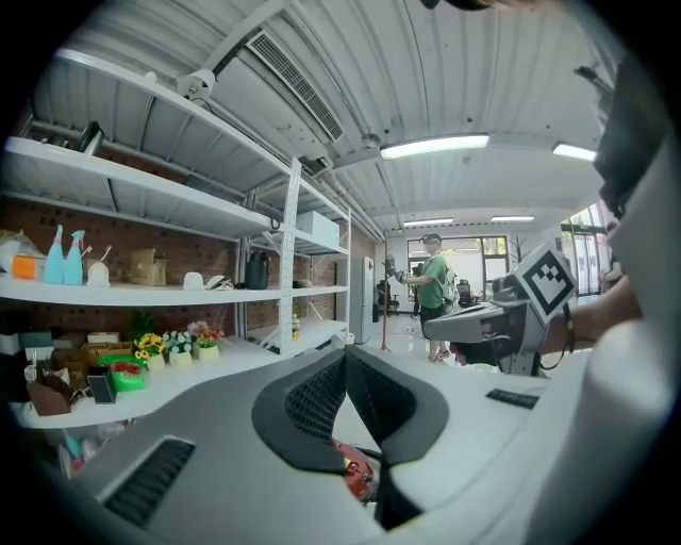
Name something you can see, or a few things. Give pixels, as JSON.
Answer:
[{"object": "red vacuum cleaner", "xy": [356, 475]}]

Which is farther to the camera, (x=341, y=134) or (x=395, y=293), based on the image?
(x=395, y=293)

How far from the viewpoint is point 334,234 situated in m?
1.68

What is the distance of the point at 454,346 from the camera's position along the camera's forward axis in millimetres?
188

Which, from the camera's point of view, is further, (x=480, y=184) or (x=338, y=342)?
(x=480, y=184)

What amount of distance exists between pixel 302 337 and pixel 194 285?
94.1 centimetres

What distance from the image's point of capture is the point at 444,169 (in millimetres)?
2129

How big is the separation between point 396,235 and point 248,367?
5619mm

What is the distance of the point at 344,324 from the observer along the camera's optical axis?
181.4 centimetres

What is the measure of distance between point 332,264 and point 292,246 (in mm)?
1856

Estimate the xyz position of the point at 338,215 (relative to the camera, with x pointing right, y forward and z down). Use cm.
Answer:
(-2.8, 181.4, -65.2)

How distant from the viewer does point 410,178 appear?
8.231 ft

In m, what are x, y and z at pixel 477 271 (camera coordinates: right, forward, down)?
(4.579, 4.492, 0.016)

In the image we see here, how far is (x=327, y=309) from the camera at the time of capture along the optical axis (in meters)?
2.73

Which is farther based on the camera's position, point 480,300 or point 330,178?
point 480,300

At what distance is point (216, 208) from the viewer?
58.9 cm

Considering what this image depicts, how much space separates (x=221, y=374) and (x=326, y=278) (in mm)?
2140

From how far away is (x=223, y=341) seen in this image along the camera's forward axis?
1026 millimetres
